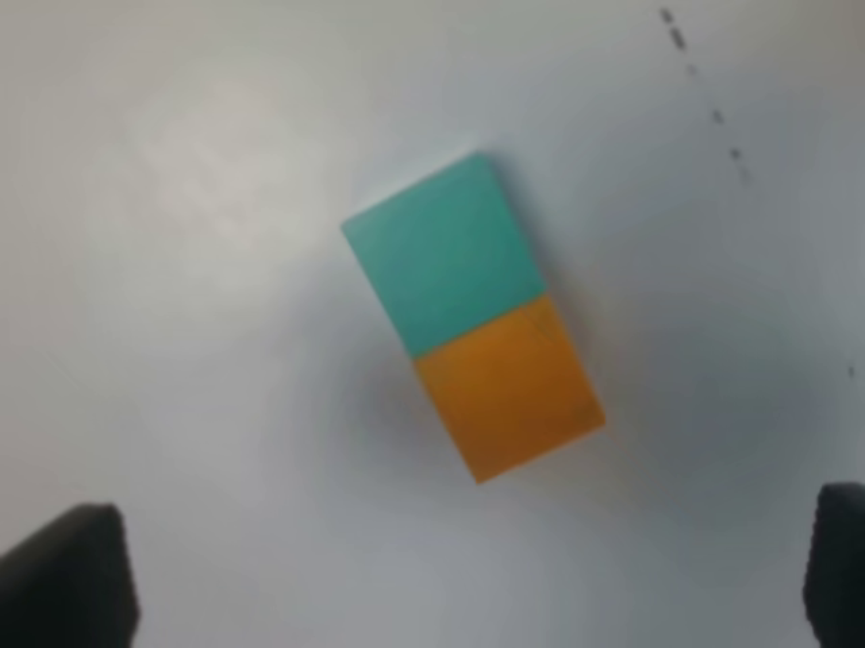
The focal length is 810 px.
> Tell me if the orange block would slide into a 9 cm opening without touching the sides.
Yes.
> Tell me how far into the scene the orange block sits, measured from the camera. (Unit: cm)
22
